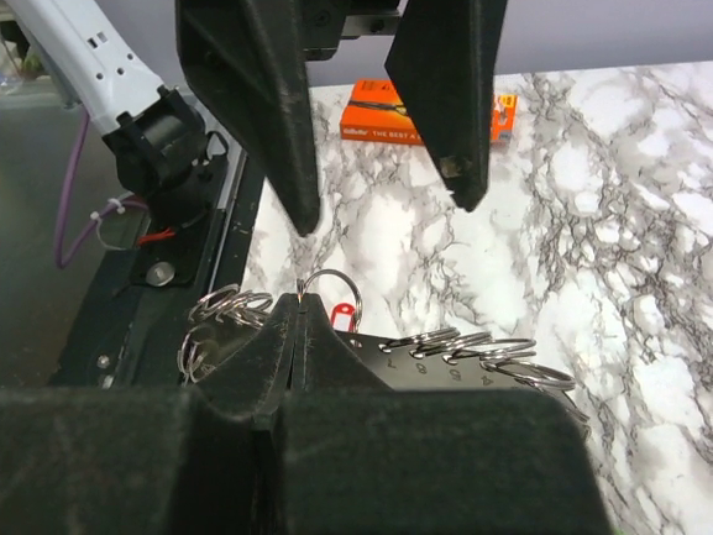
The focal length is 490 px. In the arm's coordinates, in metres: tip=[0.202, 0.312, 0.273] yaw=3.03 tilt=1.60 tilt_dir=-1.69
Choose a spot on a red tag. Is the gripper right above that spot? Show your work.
Red tag: pixel (344, 313)
Going straight down, the gripper lands at: (346, 512)
Error right in the image ≈ 0.006 m
Error up in the image ≈ 0.166 m
Image right, in the arm's axes = (cos(yaw), sin(yaw)) = (cos(3.03), sin(3.03)) = (-0.994, 0.111)
Image up, in the arm's axes = (-sin(yaw), cos(yaw)) = (-0.111, -0.994)
Move = error right × image right + error up × image up = 0.006 × (-0.994, 0.111) + 0.166 × (-0.111, -0.994) = (-0.024, -0.164) m
Target = tip + move = (0.202, 0.312) + (-0.024, -0.164) = (0.178, 0.148) m
Length of the move = √((-0.024)² + (-0.164)²) = 0.166 m
Lined up (within 0.02 m)? 0.166 ≥ 0.02, so no
